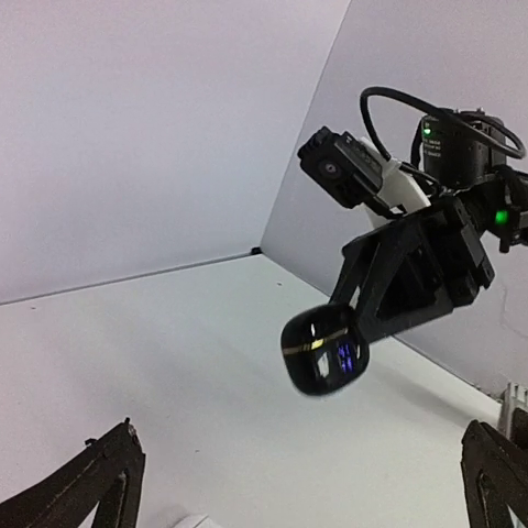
In image pixel coordinates, with x growing rightward, does the light have a larger x value than the black earbud at <327, 356>? -> yes
If I crop the image to keep only what lies left of the gripper, will the light still be in the crop? -> no
If the two objects were actually the same size, which would look bigger in the image, the black earbud at <327, 356> or the light? -> the black earbud
With equal real widths, which would appear wider in the image: the light or the black earbud at <327, 356>? -> the black earbud
If this photo were flipped upside down, would the light appear above the black earbud at <327, 356>? -> no
